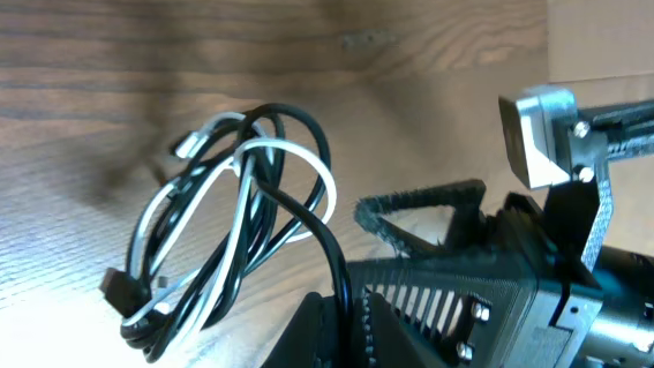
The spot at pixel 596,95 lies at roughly 666 millimetres from the camera.
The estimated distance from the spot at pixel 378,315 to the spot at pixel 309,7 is 322 millimetres.
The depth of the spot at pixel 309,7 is 339 millimetres.
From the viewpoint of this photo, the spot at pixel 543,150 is 148 millimetres away.
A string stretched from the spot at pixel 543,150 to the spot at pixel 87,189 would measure 260 millimetres.
